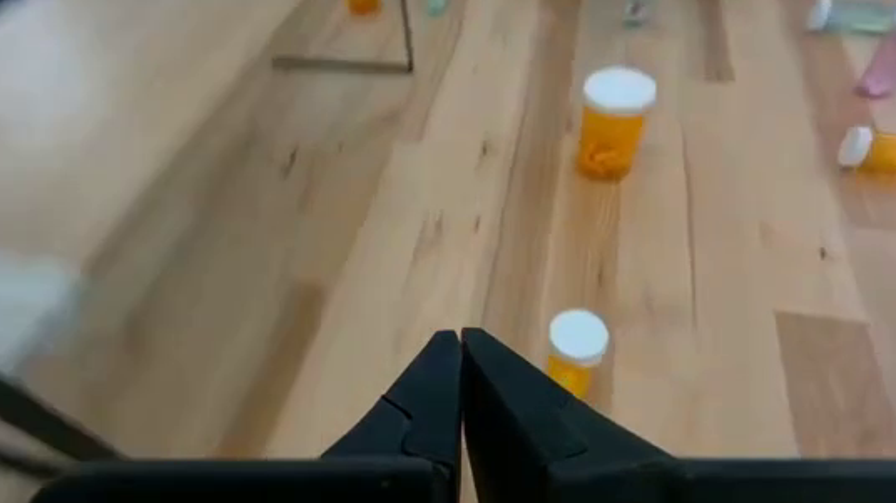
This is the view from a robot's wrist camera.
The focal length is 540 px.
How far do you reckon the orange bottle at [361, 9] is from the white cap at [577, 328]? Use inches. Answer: Best guess: 19 inches.
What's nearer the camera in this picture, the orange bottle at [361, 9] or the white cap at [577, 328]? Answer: The white cap, I think.
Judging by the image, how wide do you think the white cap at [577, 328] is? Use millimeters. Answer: I'd say 27 millimeters.
